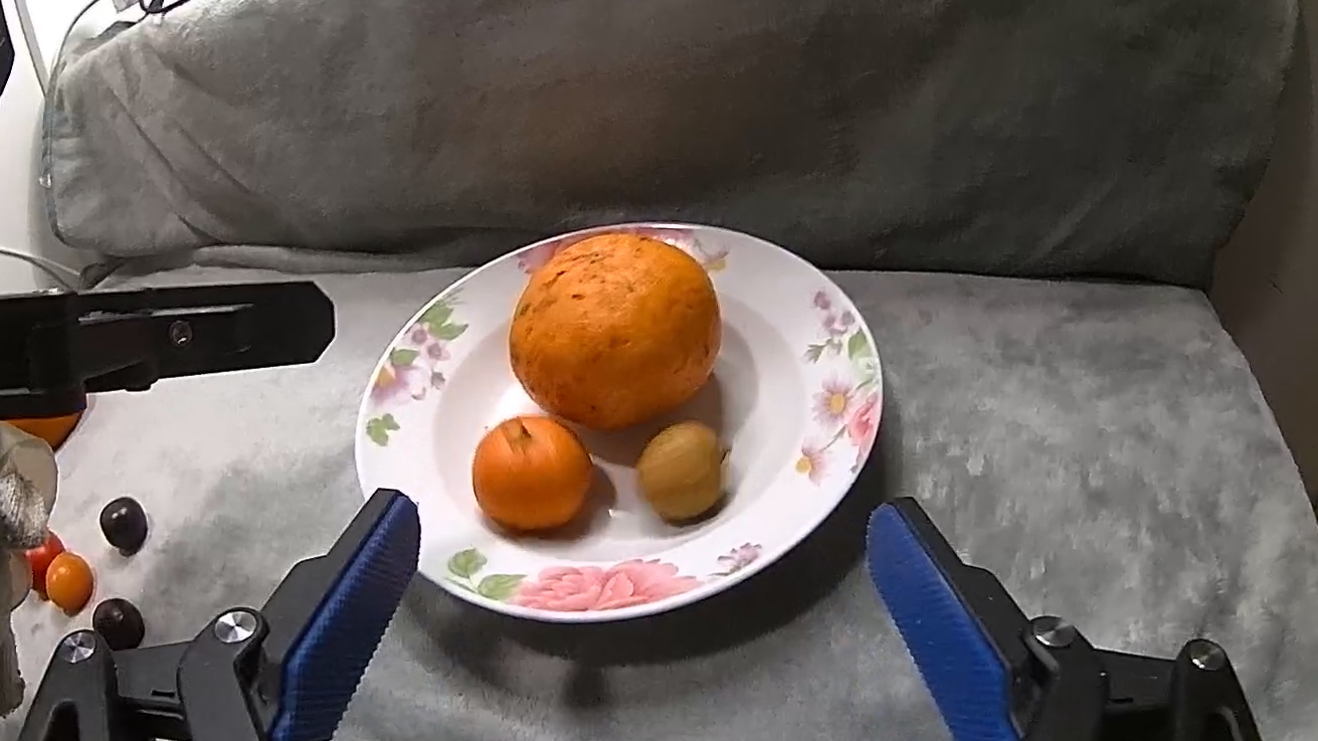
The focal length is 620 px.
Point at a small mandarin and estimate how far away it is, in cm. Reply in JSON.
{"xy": [533, 473], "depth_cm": 17.6}
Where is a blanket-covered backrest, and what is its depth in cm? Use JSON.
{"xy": [687, 50], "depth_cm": 22.9}
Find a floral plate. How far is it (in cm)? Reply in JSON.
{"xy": [777, 362], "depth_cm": 22.2}
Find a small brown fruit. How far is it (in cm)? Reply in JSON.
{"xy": [682, 470], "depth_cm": 17.6}
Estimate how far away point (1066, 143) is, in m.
0.212
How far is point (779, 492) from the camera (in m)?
0.171
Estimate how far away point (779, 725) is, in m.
0.134
